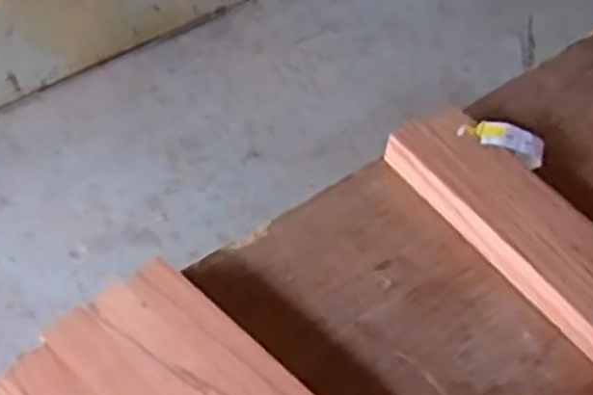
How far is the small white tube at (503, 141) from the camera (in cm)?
85.0
